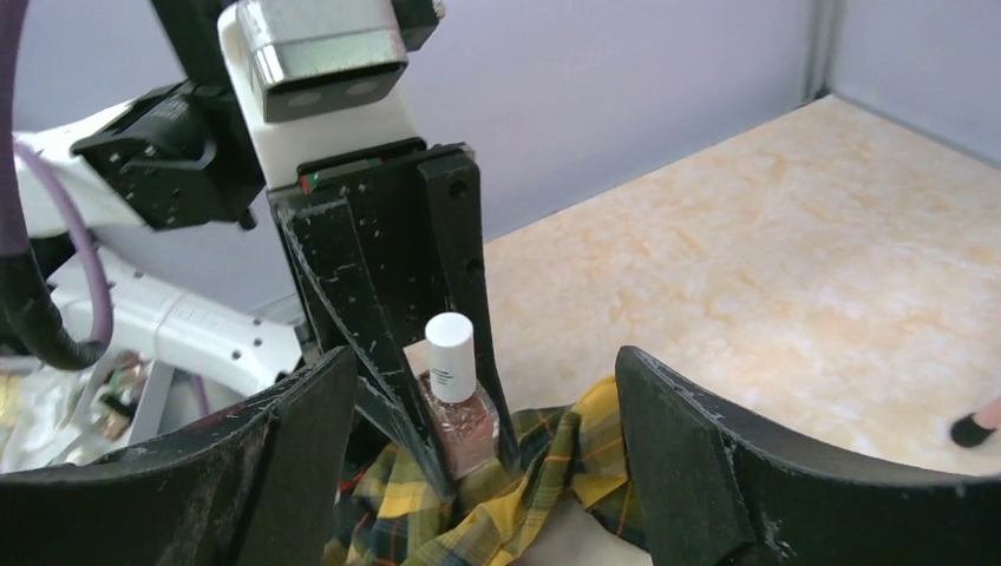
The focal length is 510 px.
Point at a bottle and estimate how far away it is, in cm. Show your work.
Pixel: (464, 412)
Edge pixels: (427, 403), (481, 387)
Apparent size = √((481 - 427)² + (403 - 387)²) = 56 px
Actual size ≈ 2.1 cm
Distance = focal length × actual size / apparent size = 510 × 2.1 / 56 = 19.1 cm
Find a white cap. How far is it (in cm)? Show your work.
Pixel: (450, 327)
Edge pixels: (430, 359), (474, 356)
Apparent size = √((474 - 430)² + (359 - 356)²) = 44 px
Actual size ≈ 1.4 cm
Distance = focal length × actual size / apparent size = 510 × 1.4 / 44 = 16.2 cm
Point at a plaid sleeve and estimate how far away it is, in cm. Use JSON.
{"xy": [398, 527], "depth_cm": 37.2}
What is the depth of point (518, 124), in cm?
70.2
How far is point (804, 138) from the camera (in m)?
0.690
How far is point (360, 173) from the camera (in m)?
0.179
